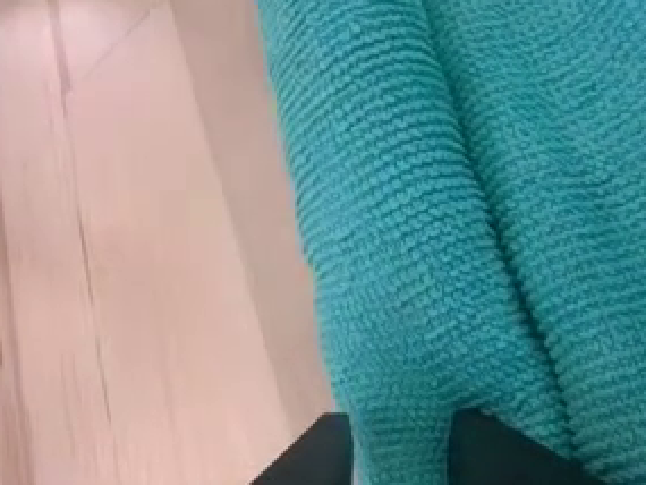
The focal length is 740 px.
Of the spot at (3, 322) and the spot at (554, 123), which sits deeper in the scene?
spot at (3, 322)
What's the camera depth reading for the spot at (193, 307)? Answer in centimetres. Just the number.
13.9
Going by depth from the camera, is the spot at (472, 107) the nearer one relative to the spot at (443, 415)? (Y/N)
N
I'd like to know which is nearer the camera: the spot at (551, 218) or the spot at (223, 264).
spot at (551, 218)
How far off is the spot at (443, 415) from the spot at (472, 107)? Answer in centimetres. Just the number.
5.4
